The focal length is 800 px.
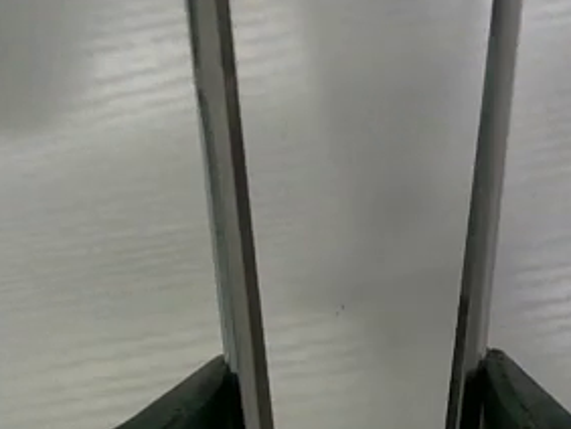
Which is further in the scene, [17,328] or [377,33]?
[17,328]

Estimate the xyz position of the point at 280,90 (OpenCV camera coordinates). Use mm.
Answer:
(-1, -30, 197)

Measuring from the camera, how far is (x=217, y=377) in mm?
130

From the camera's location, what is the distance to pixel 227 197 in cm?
20.4

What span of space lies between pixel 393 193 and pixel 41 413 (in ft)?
0.371

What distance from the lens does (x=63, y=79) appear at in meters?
0.206

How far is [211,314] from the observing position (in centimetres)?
21.0

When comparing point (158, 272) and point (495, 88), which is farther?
point (158, 272)

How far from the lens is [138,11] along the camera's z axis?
0.654ft

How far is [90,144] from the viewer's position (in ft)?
0.681

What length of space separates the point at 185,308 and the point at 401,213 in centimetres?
6.1

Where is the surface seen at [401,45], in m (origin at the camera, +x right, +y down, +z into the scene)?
(0.028, -0.040, 0.190)

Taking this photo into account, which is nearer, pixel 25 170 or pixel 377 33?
pixel 377 33

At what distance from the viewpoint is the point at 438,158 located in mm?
193

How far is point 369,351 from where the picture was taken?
205 millimetres

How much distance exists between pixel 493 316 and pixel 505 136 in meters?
0.045

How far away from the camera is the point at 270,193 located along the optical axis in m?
0.202

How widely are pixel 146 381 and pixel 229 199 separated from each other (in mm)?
55

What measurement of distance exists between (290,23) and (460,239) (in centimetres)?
6.6

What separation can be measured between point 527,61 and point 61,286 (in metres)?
0.130

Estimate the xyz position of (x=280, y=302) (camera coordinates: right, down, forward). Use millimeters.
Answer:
(-1, 23, 207)
